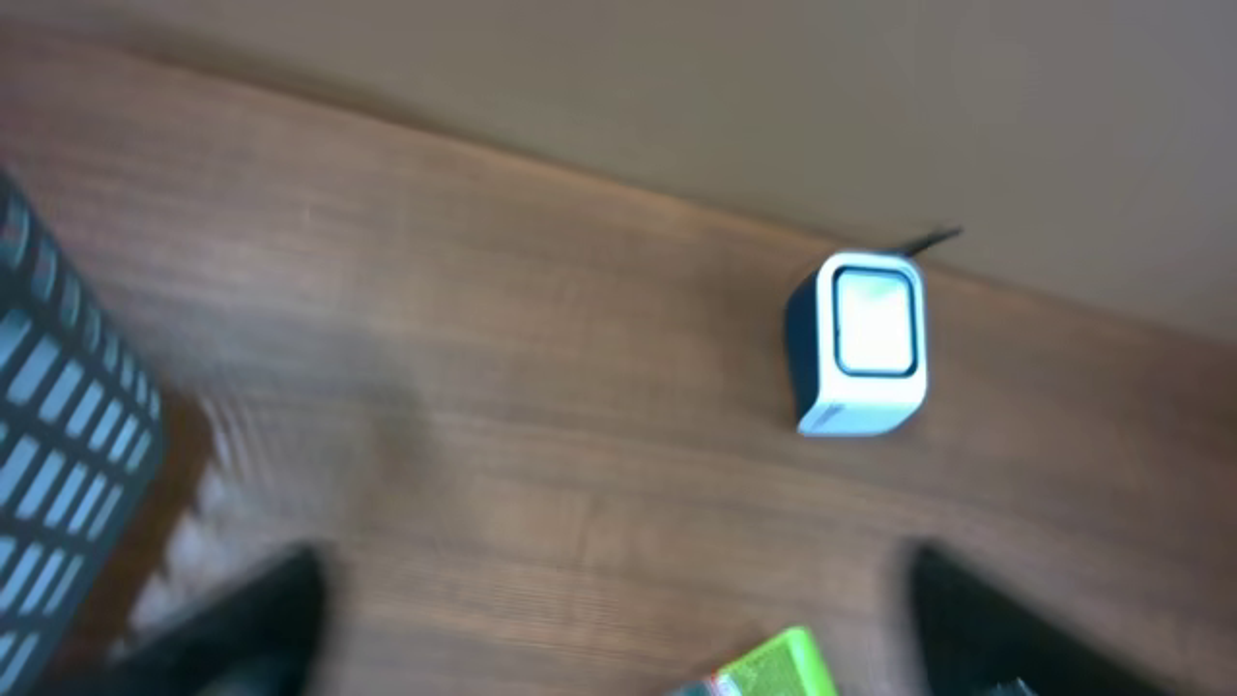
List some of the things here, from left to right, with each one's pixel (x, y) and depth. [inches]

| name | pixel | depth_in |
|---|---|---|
| gray plastic basket | [82, 441] | 11.1 |
| white and blue cube | [855, 333] | 17.9 |

